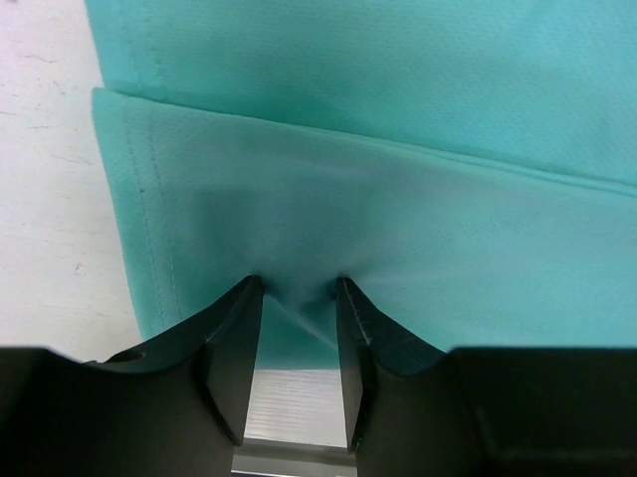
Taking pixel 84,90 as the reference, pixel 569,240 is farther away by 25 millimeters.
